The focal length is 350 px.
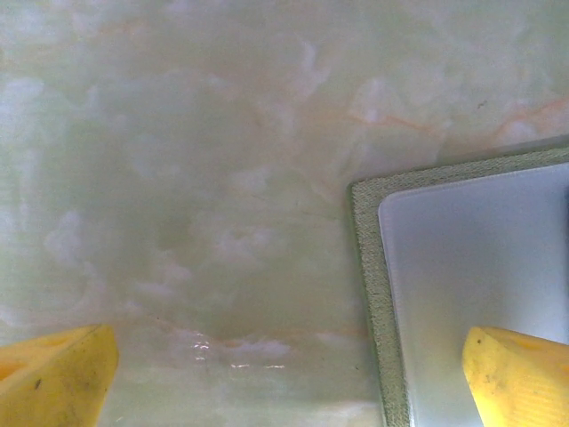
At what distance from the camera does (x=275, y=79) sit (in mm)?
93

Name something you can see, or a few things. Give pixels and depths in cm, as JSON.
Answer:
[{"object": "card holder", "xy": [471, 267], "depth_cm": 9.6}]

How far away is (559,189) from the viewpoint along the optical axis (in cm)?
9.4

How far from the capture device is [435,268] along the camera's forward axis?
9.7cm

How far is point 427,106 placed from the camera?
93 millimetres

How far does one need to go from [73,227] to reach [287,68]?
75 millimetres

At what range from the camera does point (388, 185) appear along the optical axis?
9.5 centimetres

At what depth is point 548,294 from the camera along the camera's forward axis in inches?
3.80

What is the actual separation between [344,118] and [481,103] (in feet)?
0.120

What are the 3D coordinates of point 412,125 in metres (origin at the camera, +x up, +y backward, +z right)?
(0.023, -0.093, 0.034)

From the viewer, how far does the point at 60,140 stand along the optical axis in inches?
3.79

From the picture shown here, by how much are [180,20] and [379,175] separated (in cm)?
6.7

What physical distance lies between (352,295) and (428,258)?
2.4cm

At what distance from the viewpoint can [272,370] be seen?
101mm

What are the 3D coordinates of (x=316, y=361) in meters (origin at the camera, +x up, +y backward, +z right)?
(-0.043, -0.100, 0.009)
